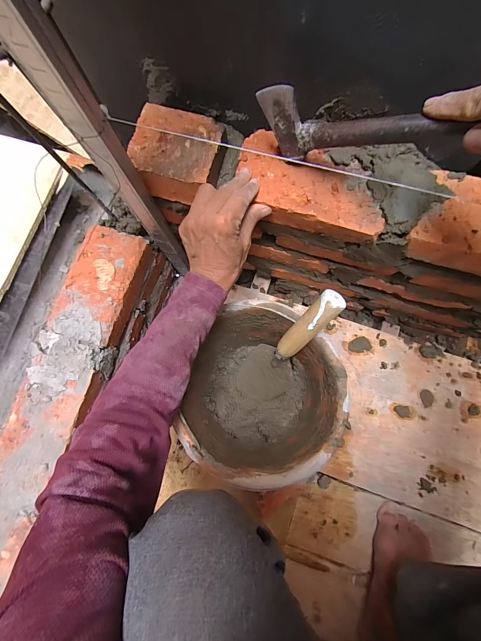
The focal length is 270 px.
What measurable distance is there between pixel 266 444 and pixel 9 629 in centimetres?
32.9

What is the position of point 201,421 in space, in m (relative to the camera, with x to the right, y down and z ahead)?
(-0.060, 0.152, 0.408)

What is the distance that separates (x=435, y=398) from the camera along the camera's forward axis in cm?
53.0

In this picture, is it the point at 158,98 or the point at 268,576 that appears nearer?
the point at 268,576

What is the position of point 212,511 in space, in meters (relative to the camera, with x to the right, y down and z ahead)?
(-0.022, 0.145, 0.206)

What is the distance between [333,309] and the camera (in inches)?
13.00

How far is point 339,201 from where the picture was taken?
1.058ft

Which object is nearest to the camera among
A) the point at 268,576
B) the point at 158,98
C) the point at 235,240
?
the point at 268,576

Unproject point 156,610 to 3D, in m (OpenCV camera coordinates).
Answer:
(-0.050, 0.172, 0.160)

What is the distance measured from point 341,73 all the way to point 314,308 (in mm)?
245

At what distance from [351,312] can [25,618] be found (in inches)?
24.83

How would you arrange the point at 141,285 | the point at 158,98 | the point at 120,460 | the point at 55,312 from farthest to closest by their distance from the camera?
the point at 141,285
the point at 55,312
the point at 158,98
the point at 120,460

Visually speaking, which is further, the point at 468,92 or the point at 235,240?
the point at 235,240

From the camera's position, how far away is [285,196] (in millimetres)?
326

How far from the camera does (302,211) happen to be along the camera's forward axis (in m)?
0.324

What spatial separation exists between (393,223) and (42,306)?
60.3cm

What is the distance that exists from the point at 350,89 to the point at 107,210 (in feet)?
1.281

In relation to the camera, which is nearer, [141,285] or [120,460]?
[120,460]

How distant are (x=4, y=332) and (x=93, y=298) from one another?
0.535 ft

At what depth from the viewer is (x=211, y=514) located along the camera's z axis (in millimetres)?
202

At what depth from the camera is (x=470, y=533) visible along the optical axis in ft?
1.588

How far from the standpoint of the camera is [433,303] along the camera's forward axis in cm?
46.1

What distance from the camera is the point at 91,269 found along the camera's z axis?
0.446 meters
